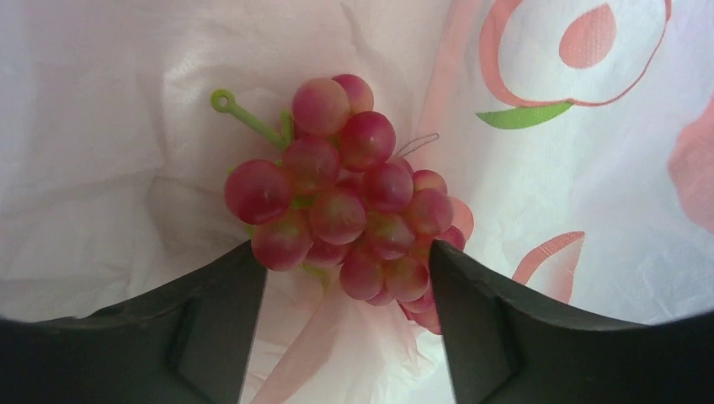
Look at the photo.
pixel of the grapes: <341, 211>
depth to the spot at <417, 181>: 13.4 cm
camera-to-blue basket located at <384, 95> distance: No blue basket in this image
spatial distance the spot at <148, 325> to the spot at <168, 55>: 8.1 cm
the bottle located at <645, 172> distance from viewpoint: Not in this picture
